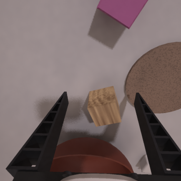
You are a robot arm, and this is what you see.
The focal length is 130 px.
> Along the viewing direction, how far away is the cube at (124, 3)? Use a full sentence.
The camera sees the cube at (124, 3) at a depth of 3.4 in.
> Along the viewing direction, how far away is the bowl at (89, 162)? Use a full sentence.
The camera sees the bowl at (89, 162) at a depth of 10.3 in.
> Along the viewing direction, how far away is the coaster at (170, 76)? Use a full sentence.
The camera sees the coaster at (170, 76) at a depth of 5.6 in.
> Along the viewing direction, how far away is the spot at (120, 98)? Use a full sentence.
The camera sees the spot at (120, 98) at a depth of 6.7 in.
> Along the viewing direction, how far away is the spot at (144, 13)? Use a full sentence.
The camera sees the spot at (144, 13) at a depth of 4.4 in.
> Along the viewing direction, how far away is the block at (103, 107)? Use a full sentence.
The camera sees the block at (103, 107) at a depth of 5.5 in.
